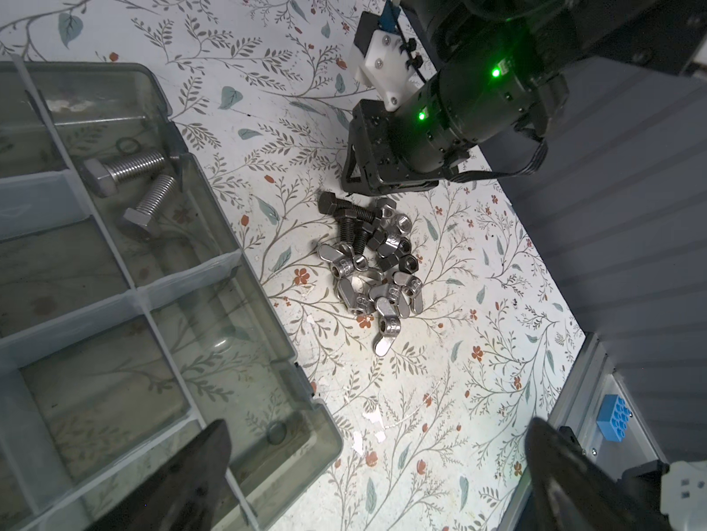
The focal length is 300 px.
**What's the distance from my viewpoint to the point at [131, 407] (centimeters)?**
20.6 cm

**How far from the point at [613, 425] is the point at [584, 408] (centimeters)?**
4.3 cm

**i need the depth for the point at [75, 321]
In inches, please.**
6.5 in

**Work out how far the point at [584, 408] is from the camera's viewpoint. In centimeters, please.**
43.0 cm

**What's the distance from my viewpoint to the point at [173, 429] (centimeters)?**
16.6 cm

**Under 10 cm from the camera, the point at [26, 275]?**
No

